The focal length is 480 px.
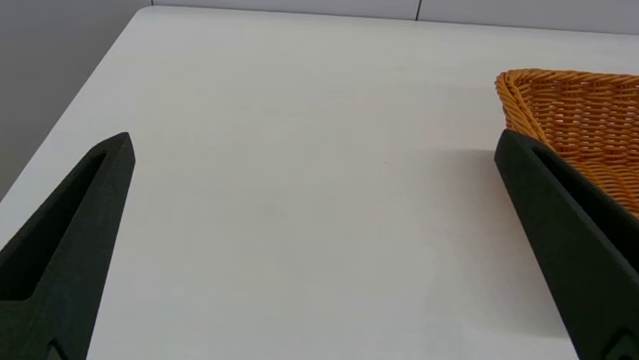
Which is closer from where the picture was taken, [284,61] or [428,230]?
[428,230]

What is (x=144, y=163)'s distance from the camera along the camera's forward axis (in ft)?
1.42

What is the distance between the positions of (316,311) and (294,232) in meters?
0.07

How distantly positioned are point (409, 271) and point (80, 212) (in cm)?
31.3

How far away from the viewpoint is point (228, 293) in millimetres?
339

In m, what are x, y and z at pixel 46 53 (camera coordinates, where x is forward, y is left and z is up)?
(0.772, 0.459, 0.212)

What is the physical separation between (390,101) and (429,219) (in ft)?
0.60

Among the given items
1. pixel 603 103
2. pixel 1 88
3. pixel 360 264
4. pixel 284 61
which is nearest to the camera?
pixel 360 264

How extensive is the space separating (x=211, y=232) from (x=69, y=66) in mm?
584

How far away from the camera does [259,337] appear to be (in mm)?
317

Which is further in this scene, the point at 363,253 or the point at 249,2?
the point at 249,2

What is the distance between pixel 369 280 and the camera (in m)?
0.36

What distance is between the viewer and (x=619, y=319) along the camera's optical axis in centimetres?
8.4

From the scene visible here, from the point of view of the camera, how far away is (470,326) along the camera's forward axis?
0.34 meters

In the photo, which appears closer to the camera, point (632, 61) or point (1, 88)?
point (632, 61)

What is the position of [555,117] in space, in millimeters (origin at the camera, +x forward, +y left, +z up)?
(463, -219, 59)

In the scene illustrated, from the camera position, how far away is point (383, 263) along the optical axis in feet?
1.23

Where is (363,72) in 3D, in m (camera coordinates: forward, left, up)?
(0.603, -0.054, 0.134)

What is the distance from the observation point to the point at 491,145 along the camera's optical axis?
50.9cm

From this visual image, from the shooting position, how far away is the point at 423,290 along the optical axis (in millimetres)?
361

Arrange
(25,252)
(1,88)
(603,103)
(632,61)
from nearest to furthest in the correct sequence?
(25,252) < (603,103) < (632,61) < (1,88)

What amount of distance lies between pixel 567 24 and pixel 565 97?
1.230ft

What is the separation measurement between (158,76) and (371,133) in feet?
0.83
